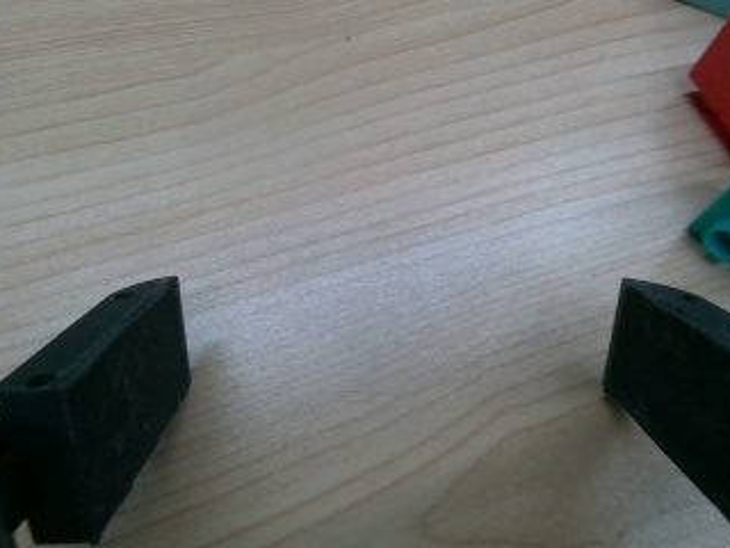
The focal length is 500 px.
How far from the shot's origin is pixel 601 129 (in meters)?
0.14

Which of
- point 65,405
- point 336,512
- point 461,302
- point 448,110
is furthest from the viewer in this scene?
point 448,110

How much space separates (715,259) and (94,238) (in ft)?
0.47

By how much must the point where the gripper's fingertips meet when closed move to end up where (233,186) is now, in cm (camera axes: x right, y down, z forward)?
(-3.9, -2.9, 0.8)

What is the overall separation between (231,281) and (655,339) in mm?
82

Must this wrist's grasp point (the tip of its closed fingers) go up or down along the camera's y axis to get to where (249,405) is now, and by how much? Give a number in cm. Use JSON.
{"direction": "down", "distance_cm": 1.8}

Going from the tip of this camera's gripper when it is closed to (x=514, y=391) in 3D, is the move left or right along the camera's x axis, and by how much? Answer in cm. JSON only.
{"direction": "right", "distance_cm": 2.4}

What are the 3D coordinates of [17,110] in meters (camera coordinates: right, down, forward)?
(-0.094, -0.044, 0.130)

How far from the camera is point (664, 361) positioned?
76 mm

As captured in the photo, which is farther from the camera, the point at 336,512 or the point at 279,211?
the point at 279,211

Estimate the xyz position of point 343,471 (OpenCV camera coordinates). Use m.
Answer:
(-0.004, 0.037, 0.093)

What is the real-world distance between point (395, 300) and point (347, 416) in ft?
0.09

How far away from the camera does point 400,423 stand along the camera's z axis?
0.10 meters

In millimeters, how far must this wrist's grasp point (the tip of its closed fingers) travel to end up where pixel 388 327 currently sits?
9

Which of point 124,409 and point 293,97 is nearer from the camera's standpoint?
point 124,409

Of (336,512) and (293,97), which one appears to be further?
(293,97)

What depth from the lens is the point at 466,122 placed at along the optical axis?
13.4 centimetres

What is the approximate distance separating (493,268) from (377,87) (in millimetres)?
62

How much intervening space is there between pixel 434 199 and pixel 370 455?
2.43 inches

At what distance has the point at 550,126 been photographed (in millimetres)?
135

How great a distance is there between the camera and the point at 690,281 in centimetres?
11.4

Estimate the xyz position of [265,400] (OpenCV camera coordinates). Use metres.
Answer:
(-0.020, 0.025, 0.098)

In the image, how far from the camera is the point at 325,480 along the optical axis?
3.61 inches

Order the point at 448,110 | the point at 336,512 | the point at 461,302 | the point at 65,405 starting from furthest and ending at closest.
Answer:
the point at 448,110, the point at 461,302, the point at 336,512, the point at 65,405

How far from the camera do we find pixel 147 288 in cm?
8.0

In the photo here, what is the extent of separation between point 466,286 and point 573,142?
2.12 inches

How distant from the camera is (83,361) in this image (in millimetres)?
60
